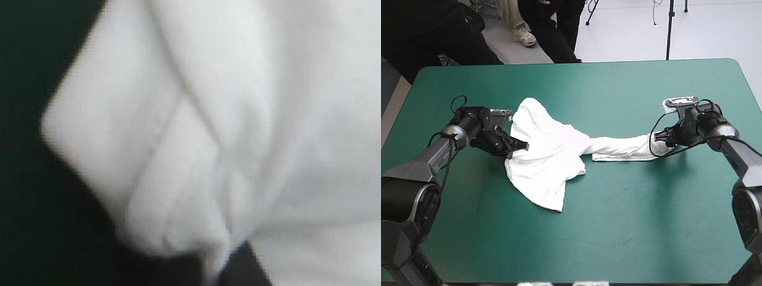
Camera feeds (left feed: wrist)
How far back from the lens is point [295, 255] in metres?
0.124
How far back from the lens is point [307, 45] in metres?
0.113
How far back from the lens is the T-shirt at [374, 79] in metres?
0.115
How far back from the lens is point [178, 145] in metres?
0.110
